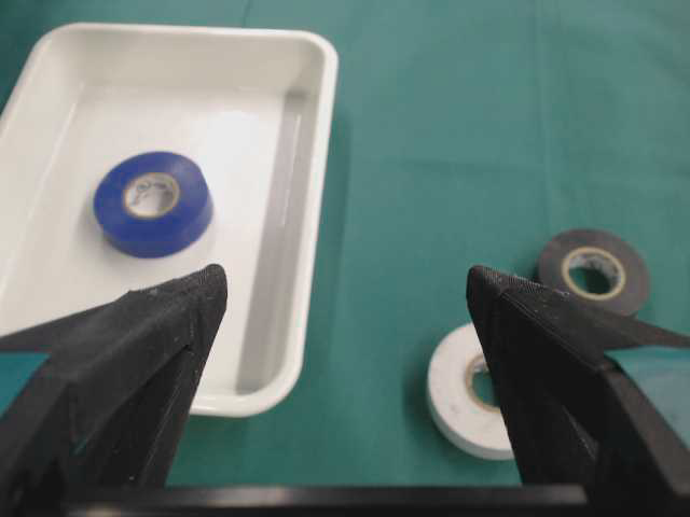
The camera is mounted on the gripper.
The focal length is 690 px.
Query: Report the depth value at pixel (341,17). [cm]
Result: 58.2 cm
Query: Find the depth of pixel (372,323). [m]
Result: 0.427 m
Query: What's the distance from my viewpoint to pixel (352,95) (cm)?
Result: 53.3 cm
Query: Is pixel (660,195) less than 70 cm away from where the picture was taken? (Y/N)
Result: Y
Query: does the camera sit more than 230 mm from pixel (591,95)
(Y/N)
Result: Y
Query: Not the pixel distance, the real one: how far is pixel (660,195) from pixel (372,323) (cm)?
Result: 22.6 cm
